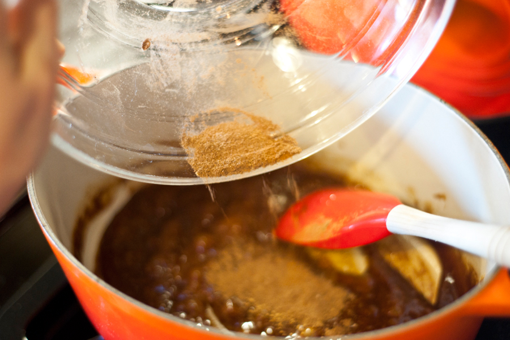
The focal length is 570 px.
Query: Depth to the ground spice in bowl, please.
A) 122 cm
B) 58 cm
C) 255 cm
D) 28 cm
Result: D
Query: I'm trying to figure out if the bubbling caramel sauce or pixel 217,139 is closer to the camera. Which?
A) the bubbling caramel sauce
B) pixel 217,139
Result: B
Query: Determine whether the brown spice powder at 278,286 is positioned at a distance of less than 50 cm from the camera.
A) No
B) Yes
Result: B
